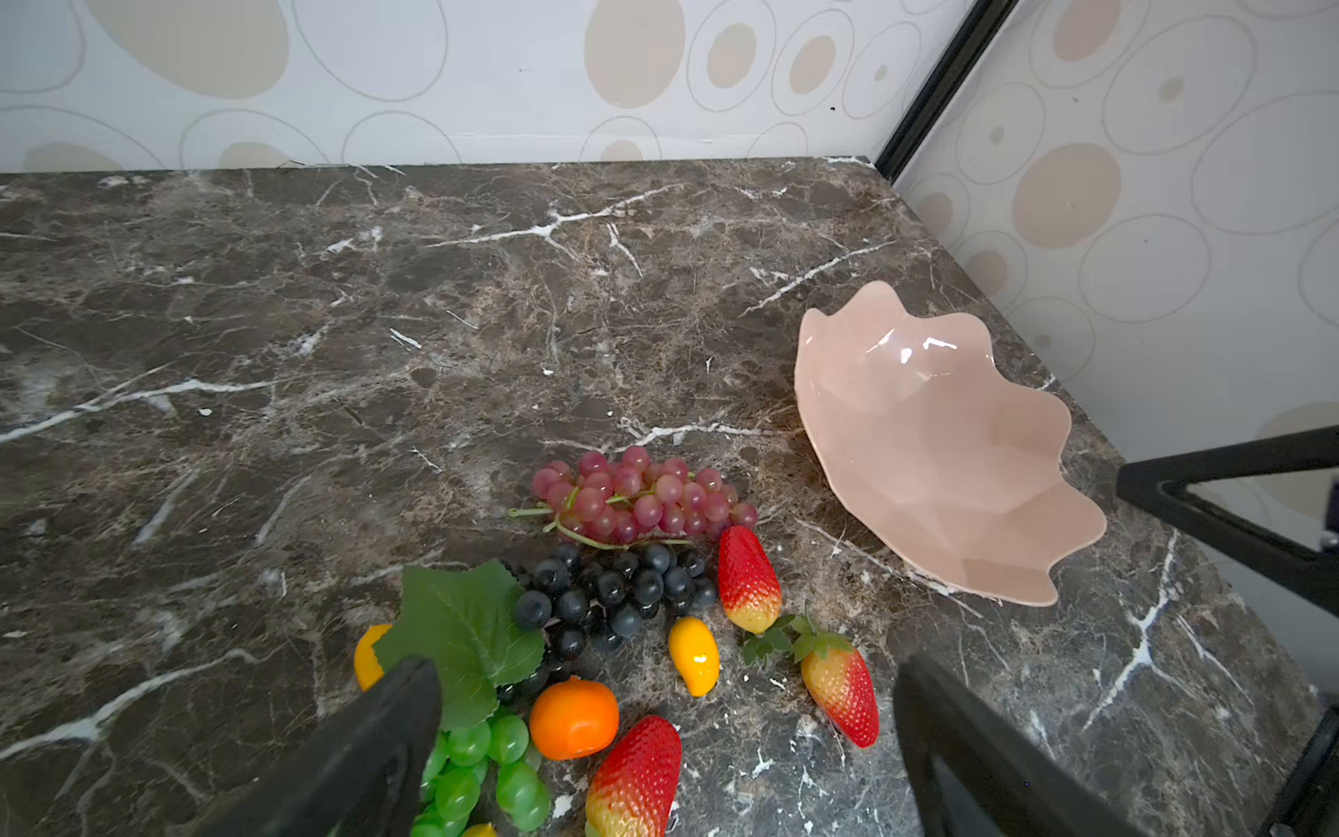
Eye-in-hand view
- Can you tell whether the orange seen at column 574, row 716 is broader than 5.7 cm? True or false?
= False.
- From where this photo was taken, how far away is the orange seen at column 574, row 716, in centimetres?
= 22.7
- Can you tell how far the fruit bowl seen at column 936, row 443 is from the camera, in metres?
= 0.415
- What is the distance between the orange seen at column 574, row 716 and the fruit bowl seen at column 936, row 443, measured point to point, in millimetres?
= 360
